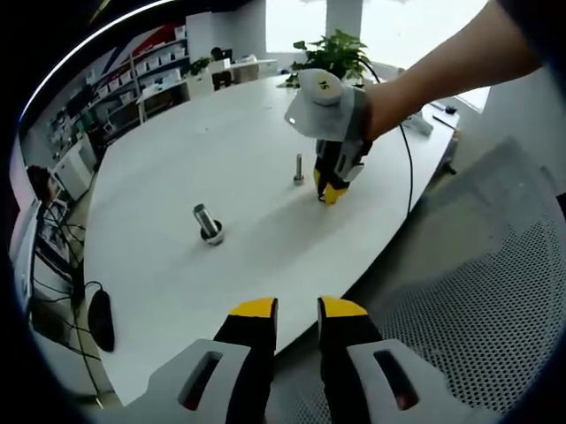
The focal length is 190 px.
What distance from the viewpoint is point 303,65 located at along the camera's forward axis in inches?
27.58

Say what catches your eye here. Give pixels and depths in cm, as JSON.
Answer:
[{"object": "bench", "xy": [177, 176], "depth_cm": 36.8}]

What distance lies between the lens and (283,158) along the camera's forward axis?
394mm

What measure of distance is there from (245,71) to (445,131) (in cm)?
328.8

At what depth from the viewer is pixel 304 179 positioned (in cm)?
35.1

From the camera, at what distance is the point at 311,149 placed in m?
0.418

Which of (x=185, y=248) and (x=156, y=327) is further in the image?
(x=185, y=248)

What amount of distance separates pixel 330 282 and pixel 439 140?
719 mm

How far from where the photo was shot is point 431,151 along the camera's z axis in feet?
1.518

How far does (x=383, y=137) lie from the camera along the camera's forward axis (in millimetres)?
484

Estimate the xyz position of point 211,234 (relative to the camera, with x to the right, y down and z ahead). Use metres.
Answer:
(-0.120, 0.027, 0.250)

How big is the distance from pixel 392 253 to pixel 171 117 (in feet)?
3.348

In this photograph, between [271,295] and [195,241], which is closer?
[271,295]

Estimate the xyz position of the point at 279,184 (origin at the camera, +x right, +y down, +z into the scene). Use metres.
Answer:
(-0.030, -0.058, 0.342)

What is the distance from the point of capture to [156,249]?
9.91 inches

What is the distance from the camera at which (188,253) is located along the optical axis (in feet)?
0.827

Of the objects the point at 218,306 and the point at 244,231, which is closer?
the point at 218,306

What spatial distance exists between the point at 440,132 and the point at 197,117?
1.047 m
